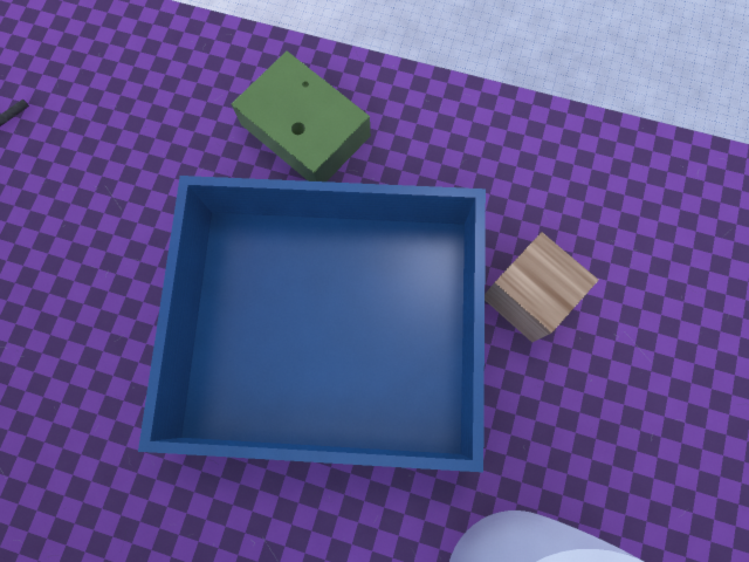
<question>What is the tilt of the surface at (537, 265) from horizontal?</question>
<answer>About 0 deg.</answer>
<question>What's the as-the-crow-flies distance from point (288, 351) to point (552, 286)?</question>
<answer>About 0.158m.</answer>
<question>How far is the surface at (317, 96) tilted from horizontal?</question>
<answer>About 0 deg.</answer>
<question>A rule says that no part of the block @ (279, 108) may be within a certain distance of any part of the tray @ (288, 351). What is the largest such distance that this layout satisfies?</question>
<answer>About 0.015m.</answer>
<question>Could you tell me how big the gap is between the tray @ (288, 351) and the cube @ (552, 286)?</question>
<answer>About 0.007m.</answer>
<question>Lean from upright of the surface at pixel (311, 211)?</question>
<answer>About 1 deg.</answer>
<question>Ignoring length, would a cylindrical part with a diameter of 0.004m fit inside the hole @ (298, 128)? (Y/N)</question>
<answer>Y.</answer>
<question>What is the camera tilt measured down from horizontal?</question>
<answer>About 76 deg.</answer>
